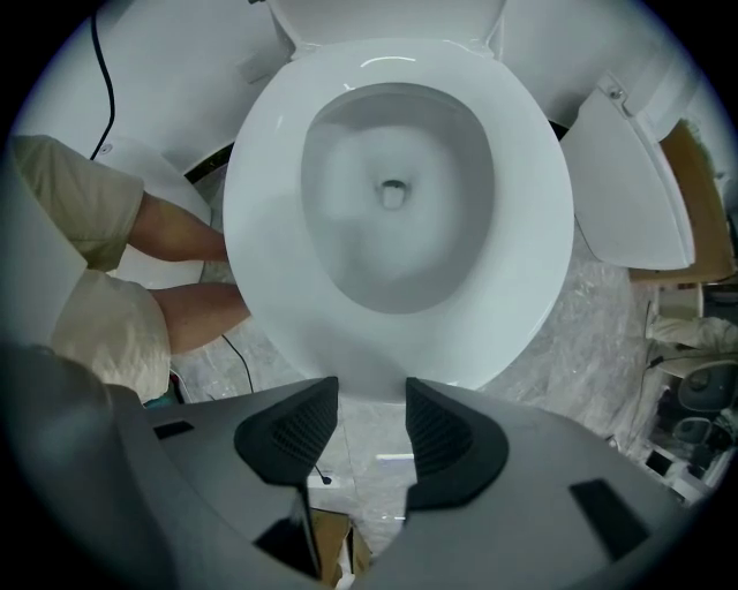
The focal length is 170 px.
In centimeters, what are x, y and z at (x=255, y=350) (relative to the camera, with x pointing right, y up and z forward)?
(-45.6, -22.5, 59.1)

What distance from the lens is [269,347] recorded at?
58.5 centimetres

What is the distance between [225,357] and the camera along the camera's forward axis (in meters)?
0.60

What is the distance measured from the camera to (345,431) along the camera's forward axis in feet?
1.81

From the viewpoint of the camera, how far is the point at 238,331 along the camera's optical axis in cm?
60.4

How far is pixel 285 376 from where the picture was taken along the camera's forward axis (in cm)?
57.3

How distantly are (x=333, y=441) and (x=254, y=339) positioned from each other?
509 millimetres

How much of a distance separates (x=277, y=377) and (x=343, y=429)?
12.43 inches

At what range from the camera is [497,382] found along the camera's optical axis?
1.624ft

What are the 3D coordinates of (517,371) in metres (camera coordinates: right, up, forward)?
(0.516, -0.279, 0.485)

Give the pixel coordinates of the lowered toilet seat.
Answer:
[260,231]

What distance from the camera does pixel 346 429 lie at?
0.55m

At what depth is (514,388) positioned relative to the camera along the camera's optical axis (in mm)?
481
